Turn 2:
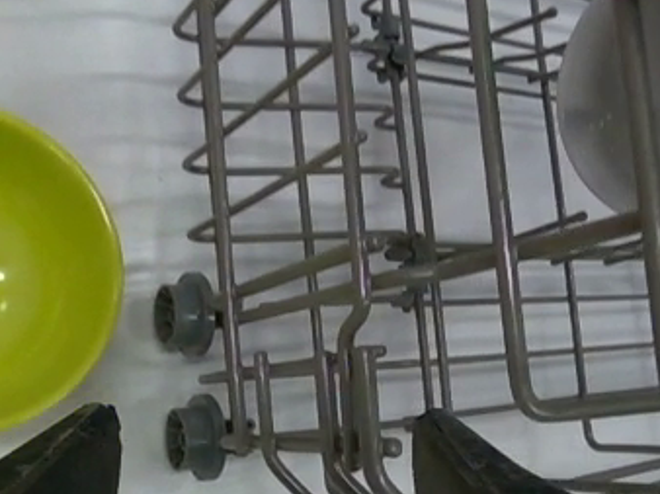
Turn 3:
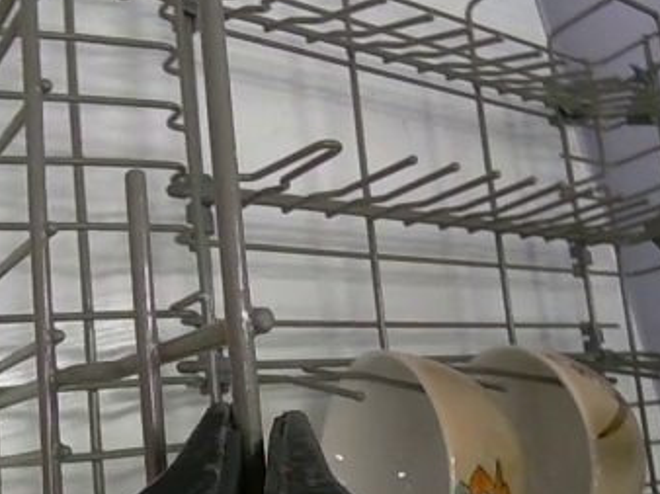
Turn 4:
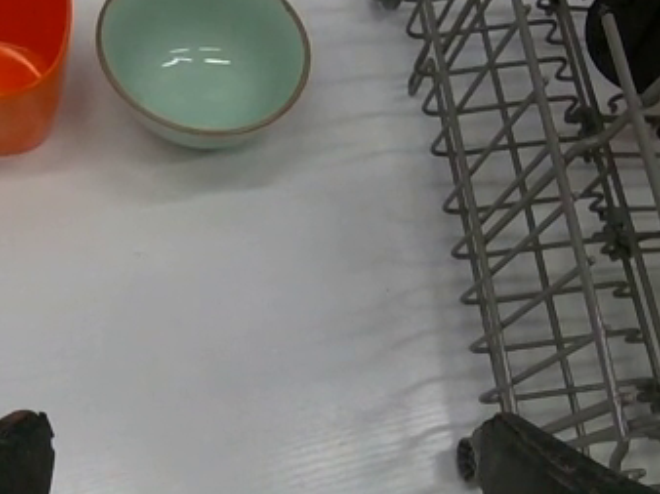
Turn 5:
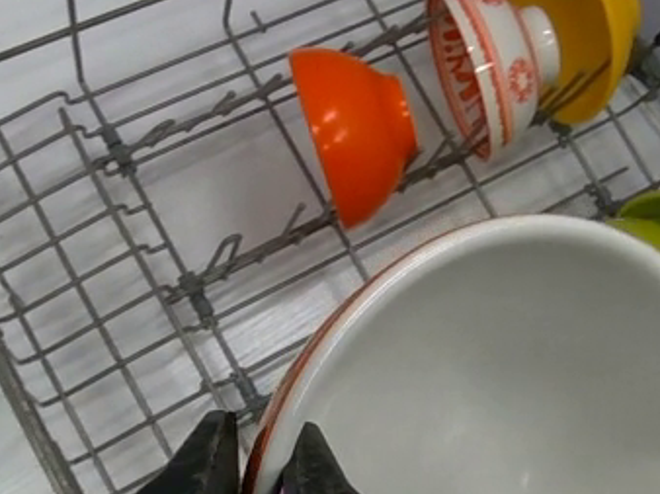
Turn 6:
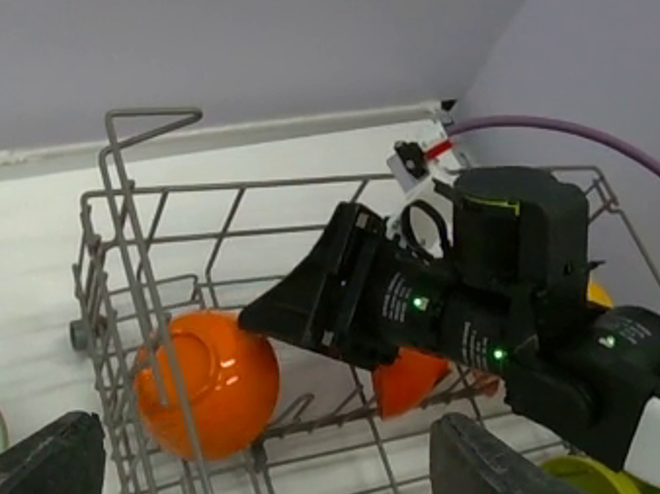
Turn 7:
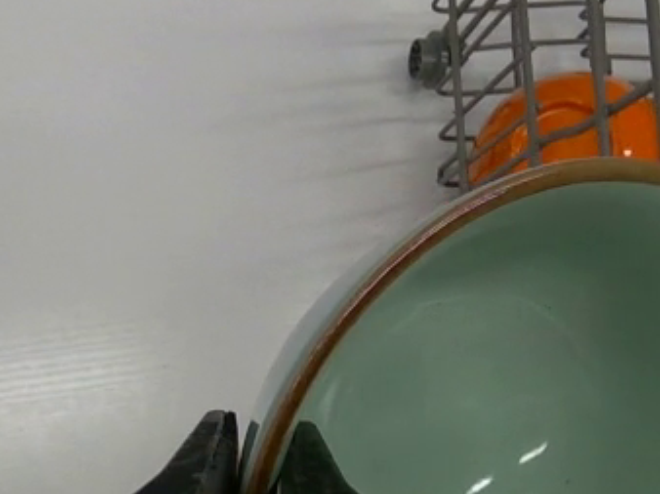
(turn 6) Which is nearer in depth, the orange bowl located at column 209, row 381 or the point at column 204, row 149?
Going with the orange bowl located at column 209, row 381.
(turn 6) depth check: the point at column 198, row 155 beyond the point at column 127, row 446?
yes
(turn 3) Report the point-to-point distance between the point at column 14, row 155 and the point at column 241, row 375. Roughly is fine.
Estimated: 25 cm.
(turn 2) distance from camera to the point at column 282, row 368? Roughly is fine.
Depth: 33 cm.
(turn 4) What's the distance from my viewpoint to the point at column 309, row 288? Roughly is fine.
About 45 cm from the camera.
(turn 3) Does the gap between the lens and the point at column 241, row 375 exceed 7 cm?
yes
